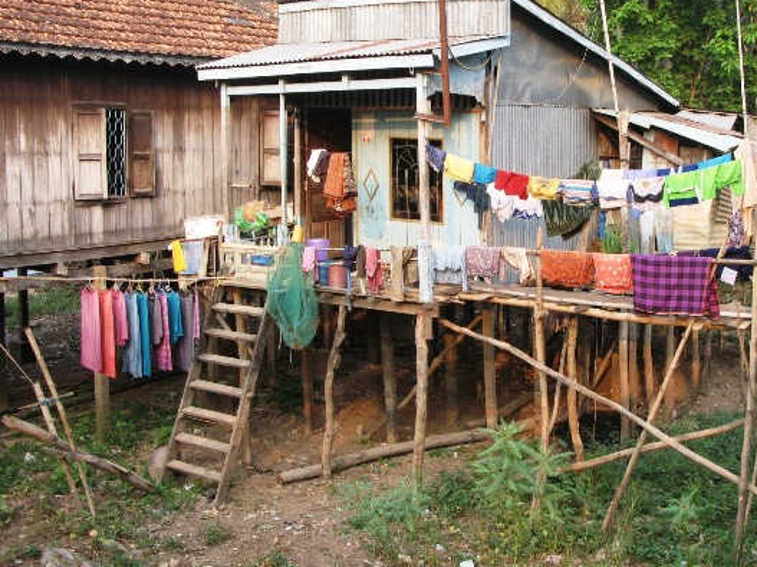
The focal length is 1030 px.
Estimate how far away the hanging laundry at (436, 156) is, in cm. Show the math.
Endpoints: (436, 146), (436, 171)
Real size ~ 31.6 cm
Size in the image = 171 - 146 = 25 px
Depth = focal length * real size / size in the image = 1030 * 31.6 / 25 = 1301.9 cm
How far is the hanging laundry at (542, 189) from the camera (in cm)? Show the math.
Endpoints: (527, 188), (559, 188)
Real size ~ 39.1 cm
Size in the image = 559 - 527 = 32 px
Depth = focal length * real size / size in the image = 1030 * 39.1 / 32 = 1258.5 cm
